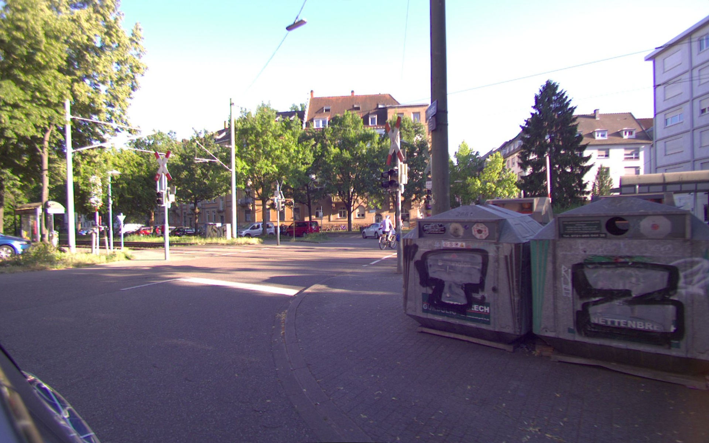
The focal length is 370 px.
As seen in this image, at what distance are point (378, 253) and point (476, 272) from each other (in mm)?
14185

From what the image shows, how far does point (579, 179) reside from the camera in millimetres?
35153

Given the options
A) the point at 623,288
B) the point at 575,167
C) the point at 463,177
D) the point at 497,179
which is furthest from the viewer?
the point at 463,177

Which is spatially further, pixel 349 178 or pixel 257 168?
pixel 349 178

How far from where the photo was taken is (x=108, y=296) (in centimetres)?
764

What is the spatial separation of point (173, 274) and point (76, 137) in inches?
680

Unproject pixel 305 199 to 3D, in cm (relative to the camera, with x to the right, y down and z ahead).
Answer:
(-594, -280, 4997)

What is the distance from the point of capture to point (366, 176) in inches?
1629

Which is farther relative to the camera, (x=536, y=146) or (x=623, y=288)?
(x=536, y=146)

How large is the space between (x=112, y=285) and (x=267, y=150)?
24395mm

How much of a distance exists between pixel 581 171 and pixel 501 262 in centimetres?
3769

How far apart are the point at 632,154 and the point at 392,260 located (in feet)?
193

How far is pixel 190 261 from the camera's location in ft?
50.0

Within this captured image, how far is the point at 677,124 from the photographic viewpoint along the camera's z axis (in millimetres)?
38067

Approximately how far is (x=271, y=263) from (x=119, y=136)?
14.2 m

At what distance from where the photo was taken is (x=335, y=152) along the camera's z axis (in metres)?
44.1

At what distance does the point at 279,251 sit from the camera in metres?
20.1

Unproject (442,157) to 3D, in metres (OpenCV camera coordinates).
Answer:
(1.51, -0.98, 5.94)

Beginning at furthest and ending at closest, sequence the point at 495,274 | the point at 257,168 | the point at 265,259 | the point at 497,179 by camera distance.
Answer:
the point at 497,179
the point at 257,168
the point at 265,259
the point at 495,274

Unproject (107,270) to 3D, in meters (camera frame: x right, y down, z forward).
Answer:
(-8.53, 1.71, 13.01)

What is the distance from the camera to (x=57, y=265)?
529 inches

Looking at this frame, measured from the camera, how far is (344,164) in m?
45.0

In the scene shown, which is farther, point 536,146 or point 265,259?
point 536,146
